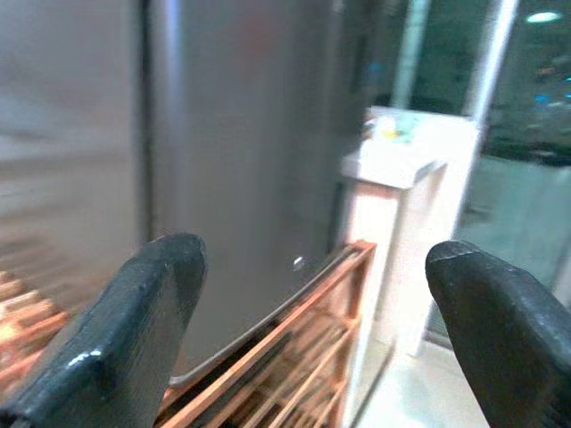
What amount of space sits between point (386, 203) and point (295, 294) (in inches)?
9.68

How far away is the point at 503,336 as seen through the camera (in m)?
0.068

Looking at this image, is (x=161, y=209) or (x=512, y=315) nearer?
(x=512, y=315)

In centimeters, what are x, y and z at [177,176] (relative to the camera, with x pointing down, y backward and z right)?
(-2.7, -25.7, -7.8)

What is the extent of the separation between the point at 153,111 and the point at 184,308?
0.203 meters

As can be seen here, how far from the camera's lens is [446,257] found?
0.092 m

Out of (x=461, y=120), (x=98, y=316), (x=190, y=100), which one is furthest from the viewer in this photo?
(x=461, y=120)

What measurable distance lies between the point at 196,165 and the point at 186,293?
182mm

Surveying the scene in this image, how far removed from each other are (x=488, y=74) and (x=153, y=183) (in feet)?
3.755

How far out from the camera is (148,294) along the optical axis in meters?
0.066

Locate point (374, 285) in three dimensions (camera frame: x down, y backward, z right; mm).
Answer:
(137, -695, 167)

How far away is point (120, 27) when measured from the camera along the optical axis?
247mm

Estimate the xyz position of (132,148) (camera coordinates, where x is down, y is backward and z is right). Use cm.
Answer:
(-5.0, -27.5, -11.7)

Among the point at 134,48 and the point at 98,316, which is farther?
the point at 134,48

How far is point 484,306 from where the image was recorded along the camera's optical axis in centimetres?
7.5

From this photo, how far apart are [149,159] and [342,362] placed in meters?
0.632

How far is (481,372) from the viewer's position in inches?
3.03

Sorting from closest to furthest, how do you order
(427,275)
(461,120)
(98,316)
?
(98,316), (427,275), (461,120)

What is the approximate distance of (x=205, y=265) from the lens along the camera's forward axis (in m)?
0.102

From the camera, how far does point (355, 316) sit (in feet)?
2.328

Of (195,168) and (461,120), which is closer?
(195,168)

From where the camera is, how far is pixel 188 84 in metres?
0.235

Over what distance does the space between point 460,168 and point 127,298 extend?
886 mm
